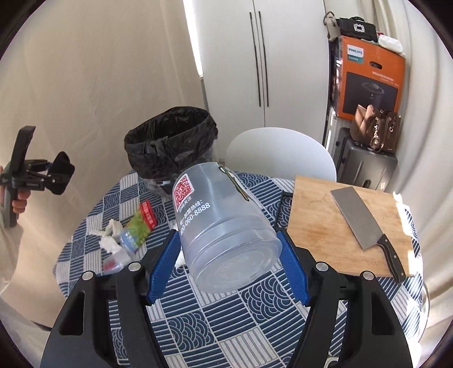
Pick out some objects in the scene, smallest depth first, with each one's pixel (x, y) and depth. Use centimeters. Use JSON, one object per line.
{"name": "cleaver knife", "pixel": [368, 233], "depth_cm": 27.4}
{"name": "wooden cutting board", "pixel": [316, 224], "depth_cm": 33.1}
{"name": "black trash bag", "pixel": [177, 139], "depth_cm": 33.6}
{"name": "crumpled white tissue", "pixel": [109, 241], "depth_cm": 34.5}
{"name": "green snack wrapper", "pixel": [134, 235], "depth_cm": 35.6}
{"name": "white chair", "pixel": [283, 153], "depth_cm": 56.5}
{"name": "gray suitcase", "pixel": [356, 165], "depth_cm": 75.1}

